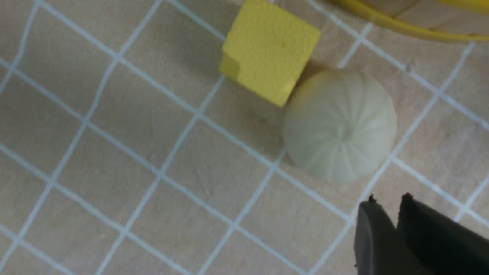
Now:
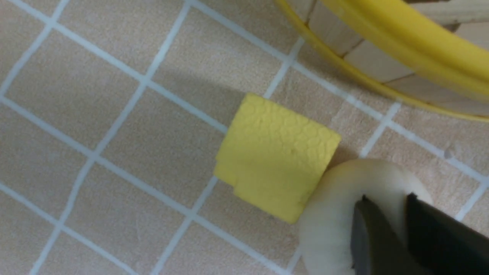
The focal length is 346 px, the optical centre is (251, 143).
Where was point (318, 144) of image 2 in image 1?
[302, 39]
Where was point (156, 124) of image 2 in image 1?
[170, 35]
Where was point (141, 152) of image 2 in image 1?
[157, 58]
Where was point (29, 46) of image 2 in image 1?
out of view
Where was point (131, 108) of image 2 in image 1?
[150, 20]
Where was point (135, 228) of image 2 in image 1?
[150, 123]
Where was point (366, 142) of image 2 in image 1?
[344, 56]
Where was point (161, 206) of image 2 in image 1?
[172, 104]
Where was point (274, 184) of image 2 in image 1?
[266, 71]
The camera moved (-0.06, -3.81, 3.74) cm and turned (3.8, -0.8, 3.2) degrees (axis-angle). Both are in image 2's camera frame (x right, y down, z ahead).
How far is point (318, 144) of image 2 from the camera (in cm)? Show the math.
In image 1: (302, 39)
Lens distortion: small
Without the rotation = (302, 39) rotated by (-3.8, 0.8, -3.2) degrees = (301, 61)
Disparity in y = 61 - 144 = -83 px
Pixels from centre = 61 - 143 = -82 px
Depth = (focal length * move down - pixels from centre * move ahead) / disparity = (346 * (-3.81) - (-82) * 3.74) / (-83) = (-1318.26 - (-306.68)) / (-83) = -1011.58 / (-83) = 12.2 cm
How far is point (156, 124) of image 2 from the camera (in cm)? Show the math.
In image 1: (170, 35)
Lens distortion: small
Without the rotation = (170, 35) rotated by (-3.8, 0.8, -3.2) degrees = (171, 64)
Disparity in y = 64 - 124 = -60 px
Pixels from centre = 64 - 143 = -79 px
Depth = (focal length * move down - pixels from centre * move ahead) / disparity = (346 * (-3.81) - (-79) * 3.74) / (-60) = (-1318.26 - (-295.46)) / (-60) = -1022.8 / (-60) = 17.0 cm
